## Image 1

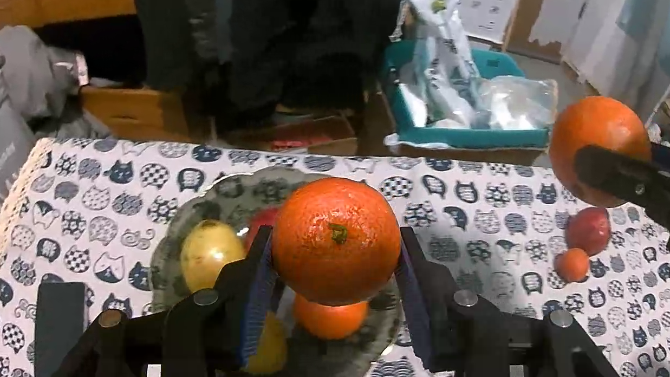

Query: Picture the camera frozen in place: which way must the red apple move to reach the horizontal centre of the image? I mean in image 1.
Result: left
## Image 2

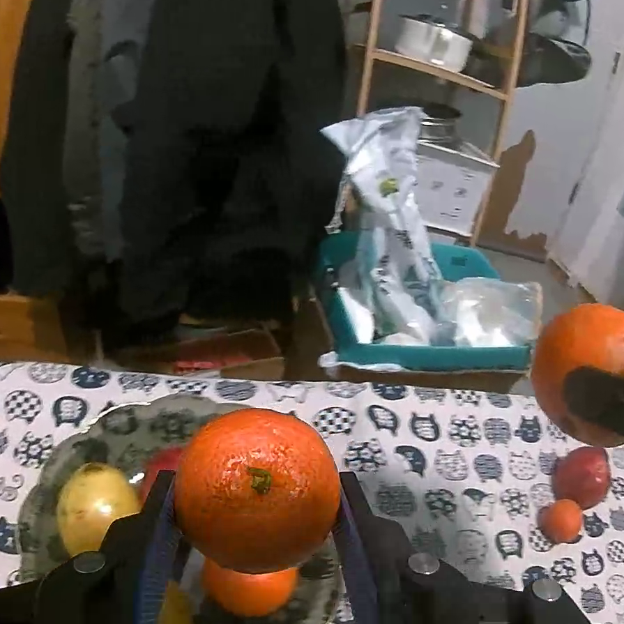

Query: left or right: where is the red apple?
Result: right
